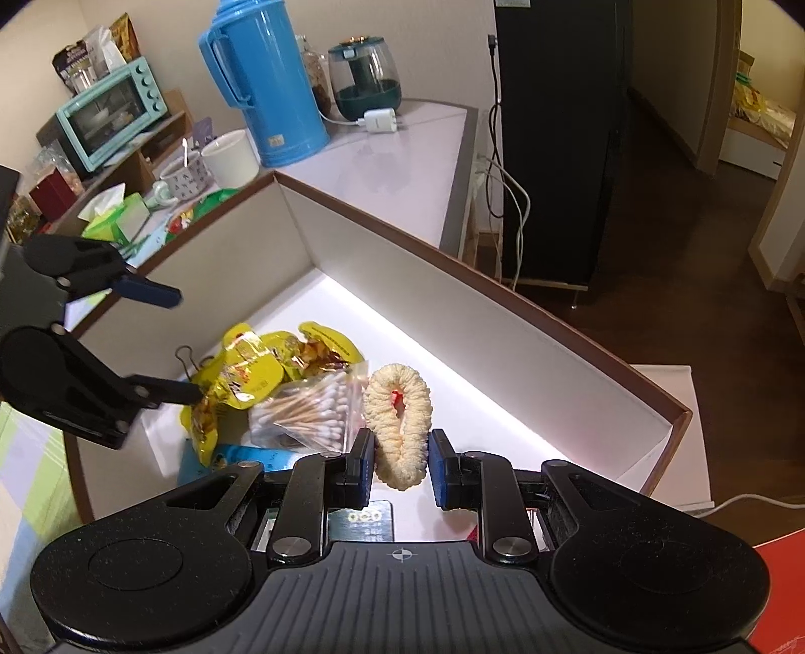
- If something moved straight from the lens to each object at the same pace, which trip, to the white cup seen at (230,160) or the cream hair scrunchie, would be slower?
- the white cup
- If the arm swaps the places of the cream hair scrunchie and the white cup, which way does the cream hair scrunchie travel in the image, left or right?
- left
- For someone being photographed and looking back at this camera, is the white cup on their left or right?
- right
